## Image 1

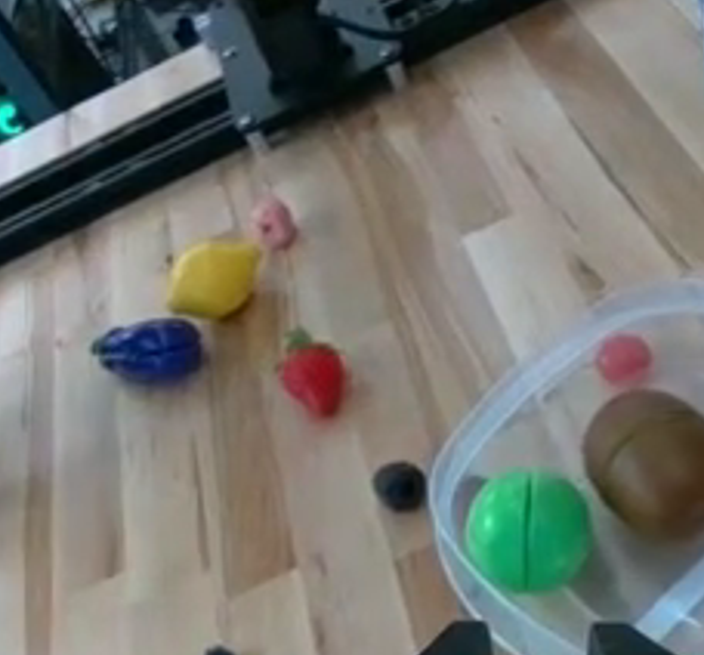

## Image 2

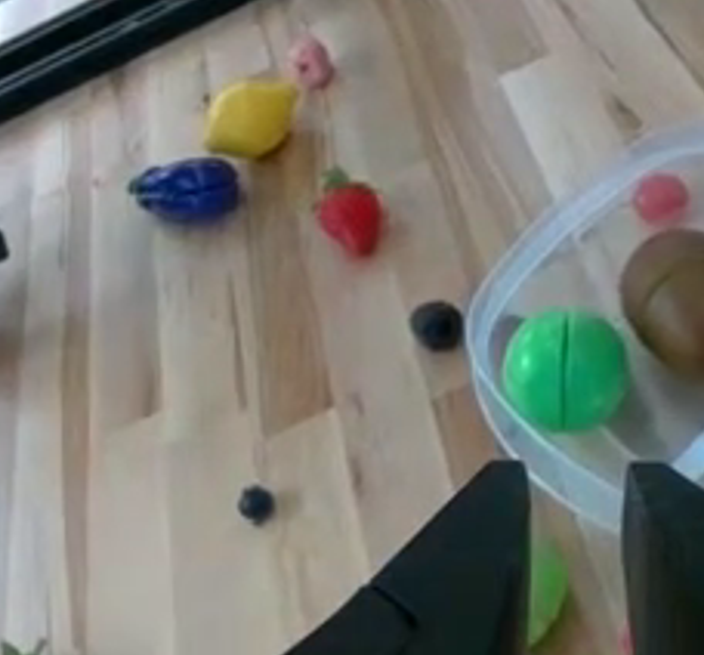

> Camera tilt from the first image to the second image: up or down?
Down
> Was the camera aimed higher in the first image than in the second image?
Yes
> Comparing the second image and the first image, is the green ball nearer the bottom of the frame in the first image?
Yes
